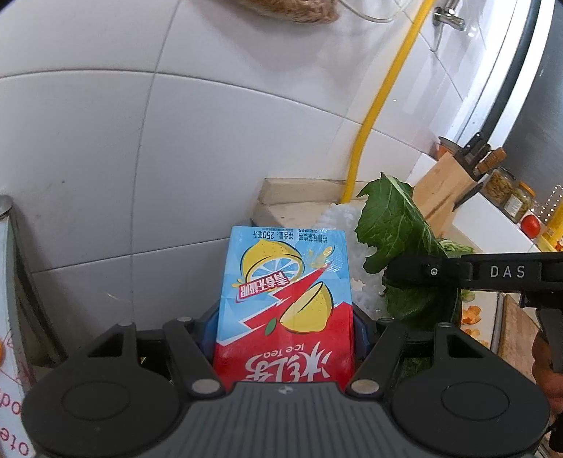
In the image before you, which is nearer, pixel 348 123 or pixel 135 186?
pixel 135 186

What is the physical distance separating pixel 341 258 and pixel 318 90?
0.349 meters

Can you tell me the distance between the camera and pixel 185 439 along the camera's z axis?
0.131ft

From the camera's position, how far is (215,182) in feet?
1.281

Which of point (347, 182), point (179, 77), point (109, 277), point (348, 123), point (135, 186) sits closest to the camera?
point (179, 77)

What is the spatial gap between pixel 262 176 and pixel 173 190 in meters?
0.150

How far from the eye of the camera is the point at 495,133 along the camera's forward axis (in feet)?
2.189

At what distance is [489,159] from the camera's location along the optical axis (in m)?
0.508

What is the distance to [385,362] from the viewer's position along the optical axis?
0.067 m

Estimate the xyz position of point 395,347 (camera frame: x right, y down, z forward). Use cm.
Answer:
(3.6, 3.8, 7.5)

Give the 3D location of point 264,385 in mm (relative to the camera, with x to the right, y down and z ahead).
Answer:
(-4, 39, 59)

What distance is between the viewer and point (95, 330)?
399mm

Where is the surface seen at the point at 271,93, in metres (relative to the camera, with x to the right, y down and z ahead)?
(-0.015, -0.188, 0.342)

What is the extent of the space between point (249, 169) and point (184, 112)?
14.6 cm

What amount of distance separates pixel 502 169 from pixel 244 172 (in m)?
0.760

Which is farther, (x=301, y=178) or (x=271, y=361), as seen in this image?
(x=301, y=178)

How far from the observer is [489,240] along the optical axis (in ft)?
2.063

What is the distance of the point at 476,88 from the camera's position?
0.700 meters

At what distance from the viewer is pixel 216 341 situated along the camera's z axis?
0.333 ft

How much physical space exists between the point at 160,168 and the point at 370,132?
432 millimetres

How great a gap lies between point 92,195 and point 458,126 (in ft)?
3.498

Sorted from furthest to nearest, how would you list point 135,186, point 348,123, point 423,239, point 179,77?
point 348,123 → point 135,186 → point 179,77 → point 423,239

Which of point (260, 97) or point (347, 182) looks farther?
point (347, 182)
